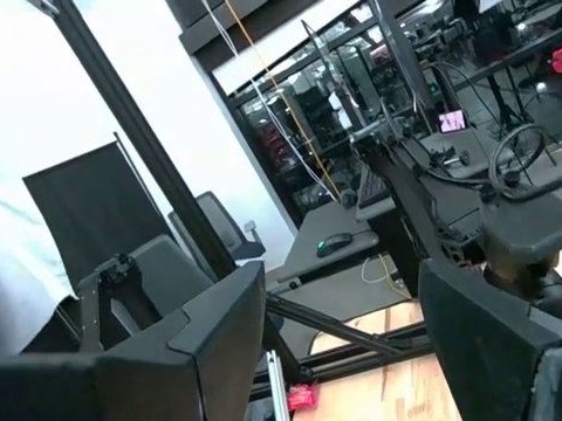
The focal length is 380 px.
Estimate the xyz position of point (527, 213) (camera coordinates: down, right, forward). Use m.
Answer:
(0.002, 0.192, 0.280)

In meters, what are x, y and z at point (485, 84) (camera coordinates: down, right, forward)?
(-1.074, 1.742, 3.092)

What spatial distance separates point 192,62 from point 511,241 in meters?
3.657

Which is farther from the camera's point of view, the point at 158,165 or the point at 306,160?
the point at 306,160

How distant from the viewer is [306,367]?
2.638 ft

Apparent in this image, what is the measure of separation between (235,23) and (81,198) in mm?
1949

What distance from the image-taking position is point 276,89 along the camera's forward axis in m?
3.494

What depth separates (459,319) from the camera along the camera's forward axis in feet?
0.261

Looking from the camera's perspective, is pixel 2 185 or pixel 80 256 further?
pixel 80 256

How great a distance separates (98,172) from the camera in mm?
2449

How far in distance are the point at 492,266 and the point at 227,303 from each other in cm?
29.5

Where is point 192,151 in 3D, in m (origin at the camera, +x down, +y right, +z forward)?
(-0.522, -0.770, 3.430)

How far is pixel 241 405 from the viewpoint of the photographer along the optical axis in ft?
0.273

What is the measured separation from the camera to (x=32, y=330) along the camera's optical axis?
6.169 ft

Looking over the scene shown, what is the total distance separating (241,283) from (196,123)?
355.9 centimetres

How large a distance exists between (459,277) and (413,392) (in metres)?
0.632

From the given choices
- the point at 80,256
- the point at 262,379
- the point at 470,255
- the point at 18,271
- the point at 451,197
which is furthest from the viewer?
the point at 80,256

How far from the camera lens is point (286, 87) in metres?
3.464

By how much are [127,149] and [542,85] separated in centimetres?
323.3

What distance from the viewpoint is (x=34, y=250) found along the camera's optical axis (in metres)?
2.064

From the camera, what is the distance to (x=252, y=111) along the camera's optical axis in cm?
367.5

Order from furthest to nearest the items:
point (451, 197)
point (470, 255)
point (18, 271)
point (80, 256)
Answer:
point (80, 256) → point (18, 271) → point (451, 197) → point (470, 255)

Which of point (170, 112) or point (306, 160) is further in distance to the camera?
point (306, 160)
